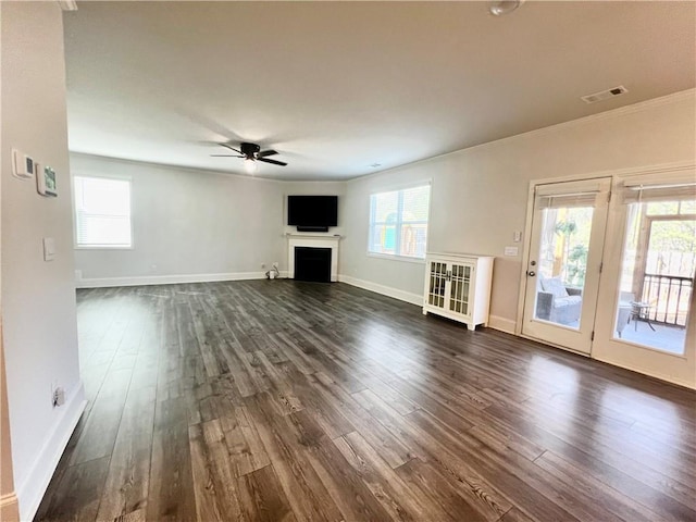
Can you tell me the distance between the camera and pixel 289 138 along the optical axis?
4223mm

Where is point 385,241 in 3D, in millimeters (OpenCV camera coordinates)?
(832, -422, 6465)

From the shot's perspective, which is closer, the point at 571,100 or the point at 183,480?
the point at 183,480

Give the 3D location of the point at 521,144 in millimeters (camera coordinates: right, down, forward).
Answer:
(2285, -1540, 3838)

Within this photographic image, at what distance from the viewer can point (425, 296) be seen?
488 centimetres

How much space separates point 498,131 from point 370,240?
11.9ft

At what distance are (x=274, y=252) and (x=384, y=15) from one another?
21.8 ft

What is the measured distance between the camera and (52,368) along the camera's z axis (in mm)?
1653

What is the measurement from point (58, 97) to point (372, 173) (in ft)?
17.7

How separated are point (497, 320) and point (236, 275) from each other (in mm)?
5996

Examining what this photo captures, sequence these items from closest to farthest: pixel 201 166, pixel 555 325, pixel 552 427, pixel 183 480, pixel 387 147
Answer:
pixel 183 480 < pixel 552 427 < pixel 555 325 < pixel 387 147 < pixel 201 166

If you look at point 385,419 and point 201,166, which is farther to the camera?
point 201,166

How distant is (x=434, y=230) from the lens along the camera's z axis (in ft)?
17.1

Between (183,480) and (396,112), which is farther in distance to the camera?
(396,112)

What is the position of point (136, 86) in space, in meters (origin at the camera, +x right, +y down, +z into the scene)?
(-2.02, -1.67, 2.78)

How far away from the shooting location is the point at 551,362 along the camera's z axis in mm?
3123

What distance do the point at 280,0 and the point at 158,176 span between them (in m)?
6.02

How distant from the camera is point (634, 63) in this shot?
2199 millimetres

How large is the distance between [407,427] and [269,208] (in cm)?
671

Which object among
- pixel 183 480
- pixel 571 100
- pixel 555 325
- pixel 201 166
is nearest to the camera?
pixel 183 480

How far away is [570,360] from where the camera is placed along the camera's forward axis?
10.5 ft

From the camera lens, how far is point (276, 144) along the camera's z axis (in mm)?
4512

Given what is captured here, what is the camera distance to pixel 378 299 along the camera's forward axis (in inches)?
231
